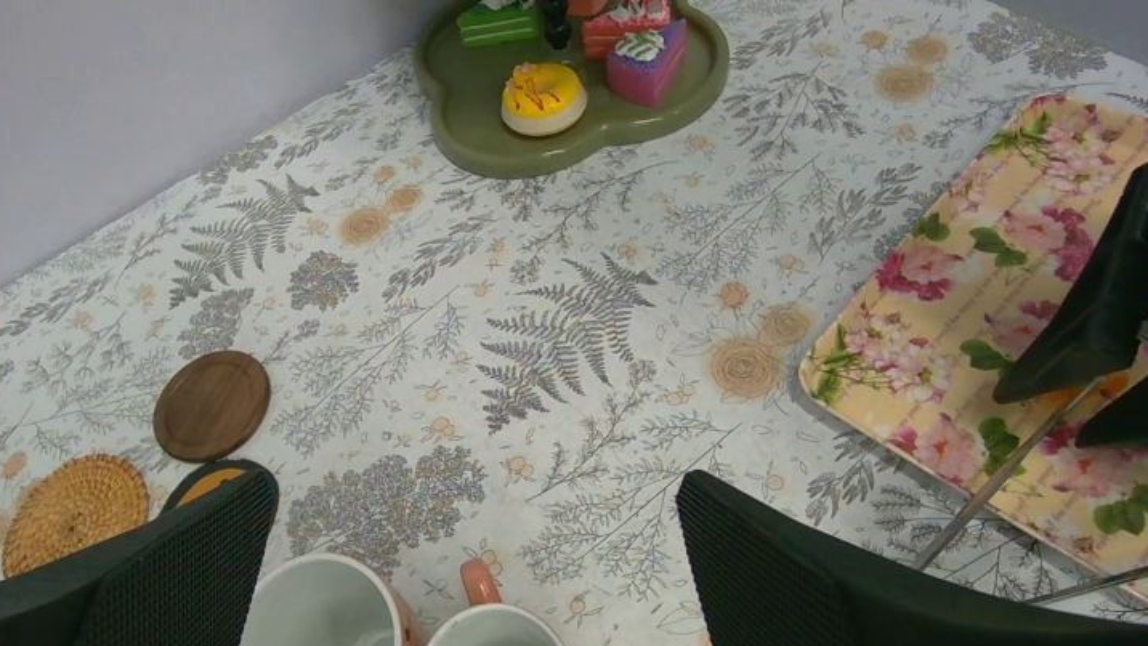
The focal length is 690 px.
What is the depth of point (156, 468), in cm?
48.2
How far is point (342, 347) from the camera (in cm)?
50.1
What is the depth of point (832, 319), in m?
0.432
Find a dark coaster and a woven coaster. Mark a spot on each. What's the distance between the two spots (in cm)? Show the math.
Dark coaster: at (212, 404), depth ≈ 49.5 cm
Woven coaster: at (74, 515), depth ≈ 47.1 cm
Gap across the image ≈ 11.5 cm
Depth gap = 49.5 − 47.1 = 2.4 cm
Total distance = √(gap across the image² + depth gap²) = √(11.5² + 2.4²) = 11.7 cm
